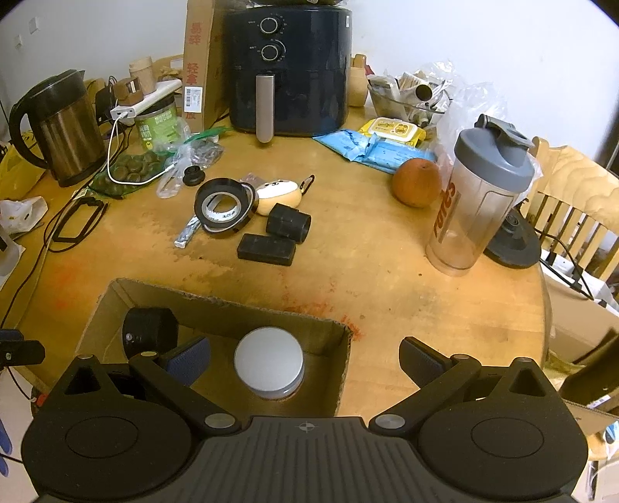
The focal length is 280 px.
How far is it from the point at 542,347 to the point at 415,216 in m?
0.27

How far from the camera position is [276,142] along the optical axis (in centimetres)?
55.6

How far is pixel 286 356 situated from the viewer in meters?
0.21

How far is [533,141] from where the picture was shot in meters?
0.38

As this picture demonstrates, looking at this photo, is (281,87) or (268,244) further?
(281,87)

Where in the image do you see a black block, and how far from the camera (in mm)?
(267, 250), 353 mm

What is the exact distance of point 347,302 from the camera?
0.33 metres

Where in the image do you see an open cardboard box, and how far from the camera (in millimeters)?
[217, 306], 242 millimeters

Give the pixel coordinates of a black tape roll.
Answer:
(224,207)

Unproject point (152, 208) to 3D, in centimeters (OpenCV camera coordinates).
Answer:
(-25.5, -10.0, 42.9)

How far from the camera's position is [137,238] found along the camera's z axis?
0.39 metres

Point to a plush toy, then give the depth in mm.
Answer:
[279,195], 383 mm

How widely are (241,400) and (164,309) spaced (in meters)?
0.11

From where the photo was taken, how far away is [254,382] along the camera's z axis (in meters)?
0.20

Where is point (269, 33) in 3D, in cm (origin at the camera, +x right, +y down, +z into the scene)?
(-6.2, -40.7, 37.8)

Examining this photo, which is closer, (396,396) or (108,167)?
(396,396)

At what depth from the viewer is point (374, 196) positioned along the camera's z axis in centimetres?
44.6

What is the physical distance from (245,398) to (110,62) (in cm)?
130.4

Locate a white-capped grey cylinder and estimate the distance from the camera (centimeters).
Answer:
(269,362), 21.2 centimeters

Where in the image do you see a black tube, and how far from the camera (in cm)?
(288, 223), 35.2 cm

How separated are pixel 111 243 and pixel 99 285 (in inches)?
3.22

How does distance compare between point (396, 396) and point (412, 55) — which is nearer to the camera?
point (396, 396)

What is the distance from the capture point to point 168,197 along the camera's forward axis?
1.453 feet
